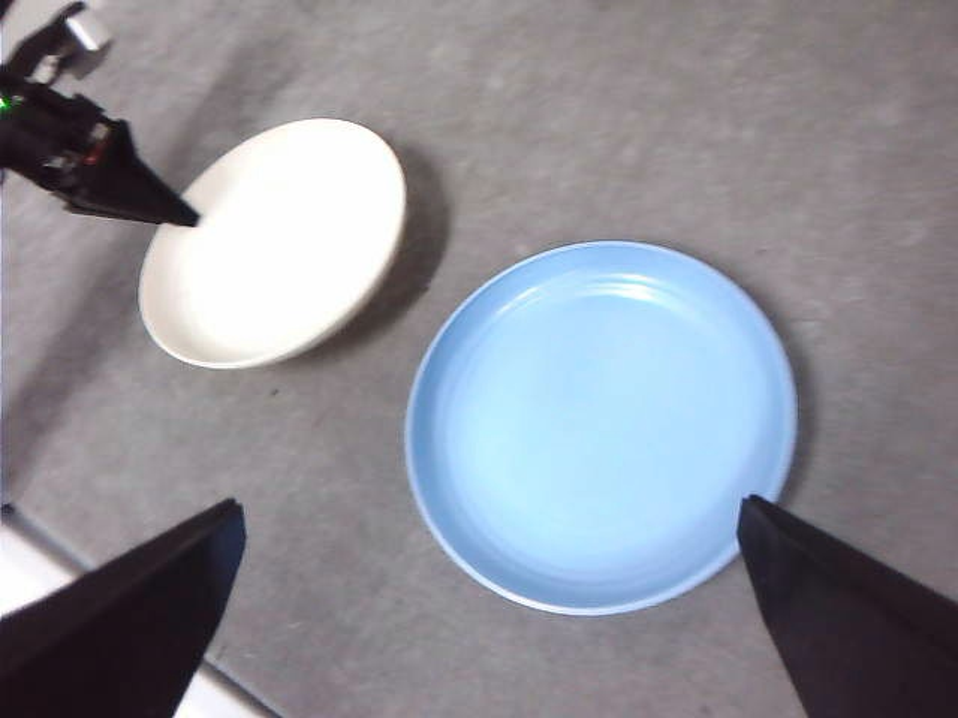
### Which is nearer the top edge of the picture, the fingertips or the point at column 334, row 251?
The point at column 334, row 251

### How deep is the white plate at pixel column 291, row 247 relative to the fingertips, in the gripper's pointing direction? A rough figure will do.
Approx. 377 mm

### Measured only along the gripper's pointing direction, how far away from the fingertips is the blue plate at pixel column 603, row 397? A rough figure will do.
Approx. 231 mm

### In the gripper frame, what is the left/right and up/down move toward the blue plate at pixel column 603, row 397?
Right by 61 mm, then down by 82 mm

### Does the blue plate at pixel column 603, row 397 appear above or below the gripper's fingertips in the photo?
Above

